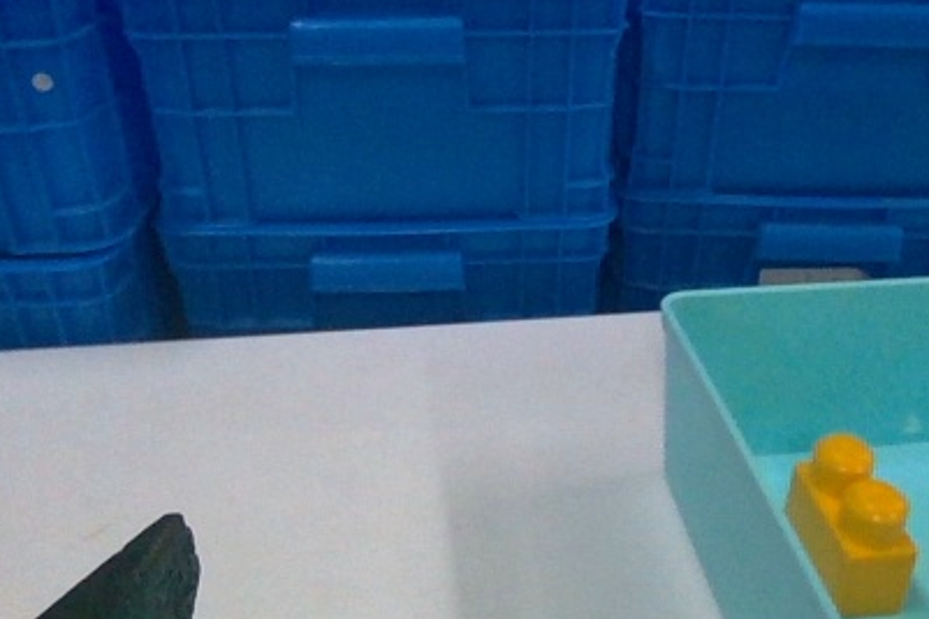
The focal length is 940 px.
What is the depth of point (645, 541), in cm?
44.2
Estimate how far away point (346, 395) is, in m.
0.547
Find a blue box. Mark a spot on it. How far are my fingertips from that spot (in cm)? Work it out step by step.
Where the fingertips would meet: pixel (589, 529), depth ~ 10.0 cm
Blue box: pixel (441, 93), depth ~ 58.5 cm
Forward = object depth - fingertip depth = 58.5 - 10.0 = 48.5 cm
Right of the fingertips ~ -5.0 cm
Down from the fingertips ~ -16.2 cm
Total distance = sqrt(forward**2 + right**2 + down**2) = sqrt(48.5**2 + (-5.0)**2 + (-16.2)**2) = 51.4 cm
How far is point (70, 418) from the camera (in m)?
0.528
